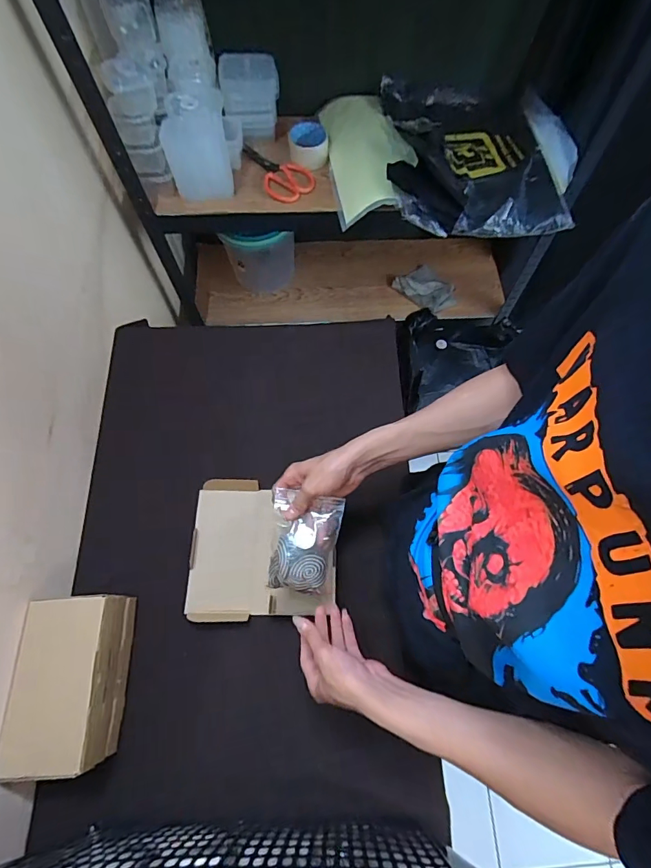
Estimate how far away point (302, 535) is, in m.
0.591
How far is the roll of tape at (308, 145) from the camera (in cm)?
91.7
